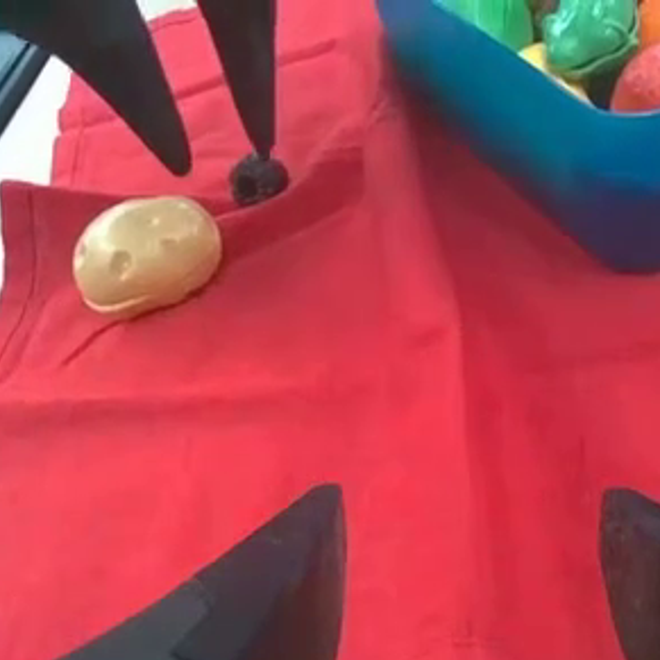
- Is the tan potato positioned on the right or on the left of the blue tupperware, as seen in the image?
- Left
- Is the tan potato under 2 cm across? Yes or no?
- No
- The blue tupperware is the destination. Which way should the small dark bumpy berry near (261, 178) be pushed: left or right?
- Right
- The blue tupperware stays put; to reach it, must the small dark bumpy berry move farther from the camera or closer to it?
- Closer
